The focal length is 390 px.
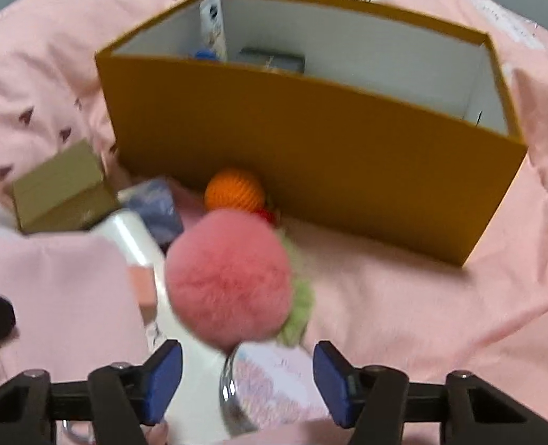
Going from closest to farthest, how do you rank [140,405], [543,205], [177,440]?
[140,405]
[177,440]
[543,205]

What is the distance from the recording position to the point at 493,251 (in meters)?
0.264

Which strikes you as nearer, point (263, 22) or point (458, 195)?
point (458, 195)

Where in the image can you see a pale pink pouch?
(61,290)

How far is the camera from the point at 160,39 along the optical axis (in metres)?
0.301

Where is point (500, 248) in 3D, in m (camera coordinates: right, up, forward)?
(0.173, -0.017, 0.267)

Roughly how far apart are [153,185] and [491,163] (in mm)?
220

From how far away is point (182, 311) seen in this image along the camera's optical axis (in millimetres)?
198

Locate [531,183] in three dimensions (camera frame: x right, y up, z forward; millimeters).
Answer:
(257, 44, 333)

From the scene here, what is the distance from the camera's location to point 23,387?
0.228 ft

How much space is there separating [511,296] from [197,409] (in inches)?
8.10

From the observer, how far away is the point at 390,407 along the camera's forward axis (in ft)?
0.238

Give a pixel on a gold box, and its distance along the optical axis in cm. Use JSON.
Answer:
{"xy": [61, 187], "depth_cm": 20.7}

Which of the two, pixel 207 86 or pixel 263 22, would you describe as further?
pixel 263 22

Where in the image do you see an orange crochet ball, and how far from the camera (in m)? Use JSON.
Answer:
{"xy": [233, 190], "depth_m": 0.256}

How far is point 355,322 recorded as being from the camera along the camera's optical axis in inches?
8.77

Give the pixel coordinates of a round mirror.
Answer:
[256, 385]

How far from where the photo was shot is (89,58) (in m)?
0.313

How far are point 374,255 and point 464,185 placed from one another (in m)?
0.078

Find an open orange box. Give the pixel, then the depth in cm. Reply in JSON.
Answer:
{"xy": [309, 153], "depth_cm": 24.4}

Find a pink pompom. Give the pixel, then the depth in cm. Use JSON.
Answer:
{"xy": [227, 274], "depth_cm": 19.5}

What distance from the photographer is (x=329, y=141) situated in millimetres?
233

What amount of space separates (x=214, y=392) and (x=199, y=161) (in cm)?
16.4
